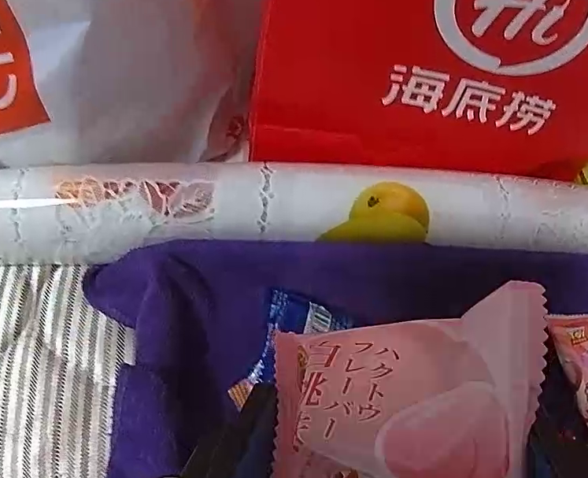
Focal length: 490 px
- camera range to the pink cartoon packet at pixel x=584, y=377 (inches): 8.9
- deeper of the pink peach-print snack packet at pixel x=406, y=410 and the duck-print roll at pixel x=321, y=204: duck-print roll
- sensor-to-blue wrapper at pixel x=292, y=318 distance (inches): 9.1
